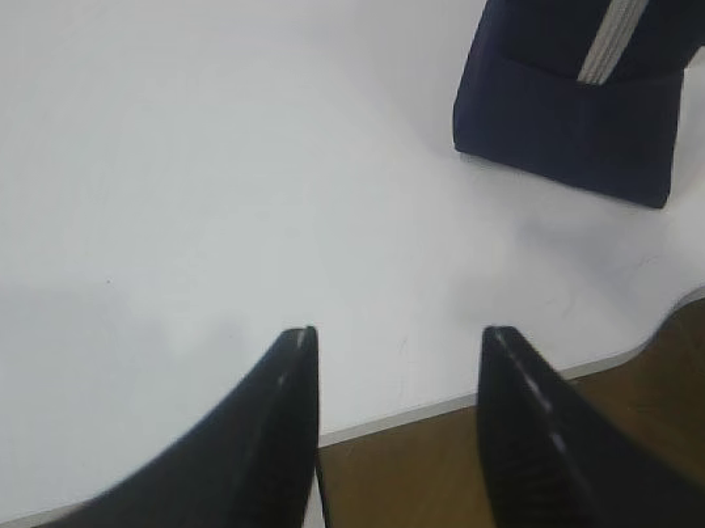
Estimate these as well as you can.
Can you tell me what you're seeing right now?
I see a mostly bare white surface with a dark navy object with a grey strip near the top right, a brown area beyond the surface's edge, and my two dark gripper fingers at the bottom.
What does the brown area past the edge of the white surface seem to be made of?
It seems to be made of wood.
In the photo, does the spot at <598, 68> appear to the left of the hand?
No.
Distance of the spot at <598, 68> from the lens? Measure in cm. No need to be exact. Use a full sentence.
From where the picture was taken, the spot at <598, 68> is about 32 centimetres away.
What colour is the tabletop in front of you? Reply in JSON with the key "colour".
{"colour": "white"}
